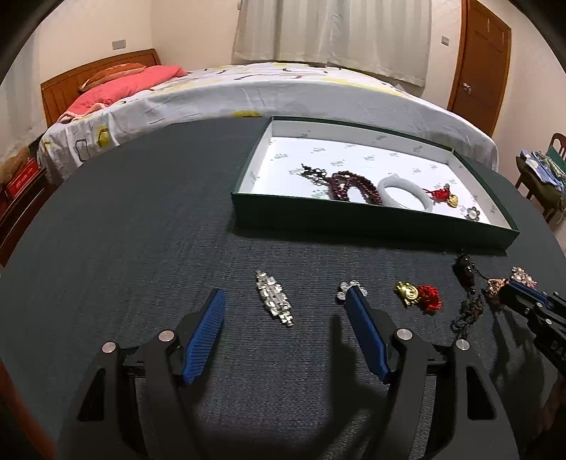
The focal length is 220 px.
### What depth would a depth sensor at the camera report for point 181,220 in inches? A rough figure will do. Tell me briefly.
I'd estimate 7 inches.

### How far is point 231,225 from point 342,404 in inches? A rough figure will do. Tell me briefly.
I get 6 inches.

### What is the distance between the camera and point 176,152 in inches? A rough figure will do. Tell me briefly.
It's roughly 12 inches from the lens.

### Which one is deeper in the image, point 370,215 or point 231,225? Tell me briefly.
My answer is point 231,225.

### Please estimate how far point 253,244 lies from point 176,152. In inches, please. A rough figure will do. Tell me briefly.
About 10 inches apart.

